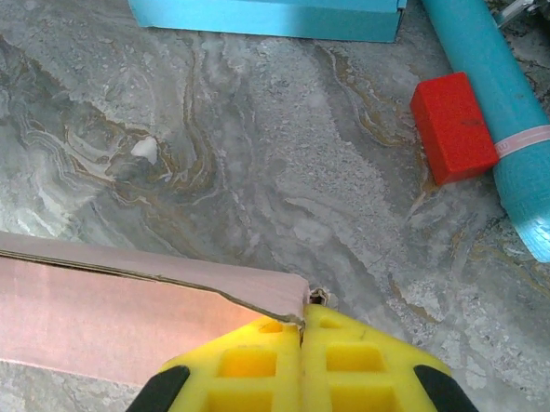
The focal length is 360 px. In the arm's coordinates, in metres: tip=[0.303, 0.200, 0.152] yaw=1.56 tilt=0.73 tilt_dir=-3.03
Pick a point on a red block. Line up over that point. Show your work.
Red block: pixel (460, 151)
Going straight down, the gripper lands at: (325, 308)
Error right in the image: about 0.082 m
Error up in the image: about 0.085 m
Image right, in the arm's axes = (cos(yaw), sin(yaw)) = (cos(1.56), sin(1.56)) = (0.011, 1.000)
Image up, in the arm's axes = (-sin(yaw), cos(yaw)) = (-1.000, 0.011)
Move = error right * image right + error up * image up = 0.082 * (0.011, 1.000) + 0.085 * (-1.000, 0.011) = (-0.084, 0.083) m
Target = tip + move = (0.303, 0.200) + (-0.084, 0.083) = (0.219, 0.283) m
Length of the move = sqrt((-0.084)^2 + 0.083^2) = 0.118 m
Lined up to begin with (within 0.02 m)? 0.118 >= 0.02, so no
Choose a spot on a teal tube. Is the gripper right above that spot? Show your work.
Teal tube: pixel (544, 184)
Going straight down, the gripper lands at: (325, 308)
Error right in the image: about 0.118 m
Error up in the image: about 0.060 m
Image right, in the arm's axes = (cos(yaw), sin(yaw)) = (cos(1.56), sin(1.56)) = (0.011, 1.000)
Image up, in the arm's axes = (-sin(yaw), cos(yaw)) = (-1.000, 0.011)
Move = error right * image right + error up * image up = 0.118 * (0.011, 1.000) + 0.060 * (-1.000, 0.011) = (-0.059, 0.119) m
Target = tip + move = (0.303, 0.200) + (-0.059, 0.119) = (0.244, 0.319) m
Length of the move = sqrt((-0.059)^2 + 0.119^2) = 0.133 m
Lined up (within 0.02 m)? 0.133 >= 0.02, so no
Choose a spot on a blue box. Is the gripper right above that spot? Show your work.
Blue box: pixel (355, 3)
Going straight down, the gripper lands at: (325, 308)
Error right in the image: about 0.029 m
Error up in the image: about 0.192 m
Image right, in the arm's axes = (cos(yaw), sin(yaw)) = (cos(1.56), sin(1.56)) = (0.011, 1.000)
Image up, in the arm's axes = (-sin(yaw), cos(yaw)) = (-1.000, 0.011)
Move = error right * image right + error up * image up = 0.029 * (0.011, 1.000) + 0.192 * (-1.000, 0.011) = (-0.192, 0.031) m
Target = tip + move = (0.303, 0.200) + (-0.192, 0.031) = (0.111, 0.231) m
Length of the move = sqrt((-0.192)^2 + 0.031^2) = 0.194 m
Lined up (within 0.02 m)? 0.194 >= 0.02, so no
